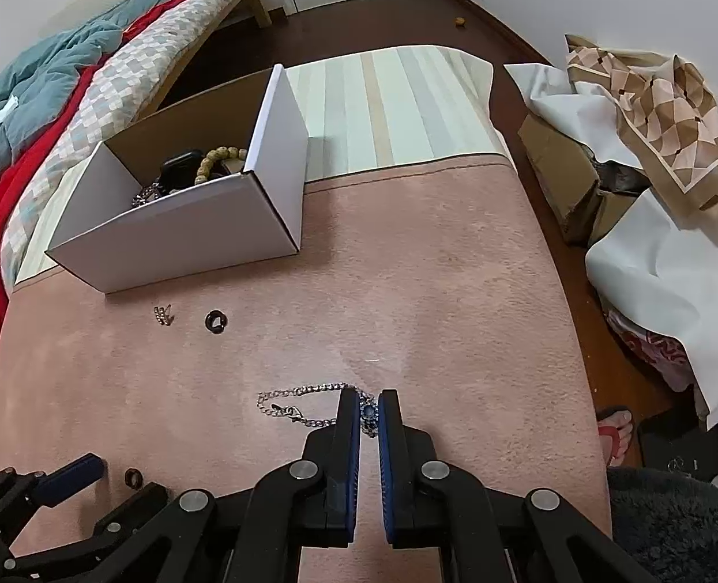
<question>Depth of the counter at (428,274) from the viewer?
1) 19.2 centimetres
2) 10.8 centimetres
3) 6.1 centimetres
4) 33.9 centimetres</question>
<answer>1</answer>
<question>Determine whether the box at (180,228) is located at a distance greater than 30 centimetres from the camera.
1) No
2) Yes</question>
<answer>1</answer>
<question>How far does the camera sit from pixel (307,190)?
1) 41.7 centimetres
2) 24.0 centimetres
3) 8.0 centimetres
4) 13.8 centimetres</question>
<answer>2</answer>
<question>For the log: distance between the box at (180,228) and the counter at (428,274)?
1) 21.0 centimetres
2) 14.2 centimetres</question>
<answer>2</answer>
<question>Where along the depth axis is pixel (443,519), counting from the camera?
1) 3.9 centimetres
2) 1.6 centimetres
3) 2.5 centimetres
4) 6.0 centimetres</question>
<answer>4</answer>
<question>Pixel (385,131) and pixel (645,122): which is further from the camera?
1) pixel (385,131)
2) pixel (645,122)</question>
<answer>2</answer>
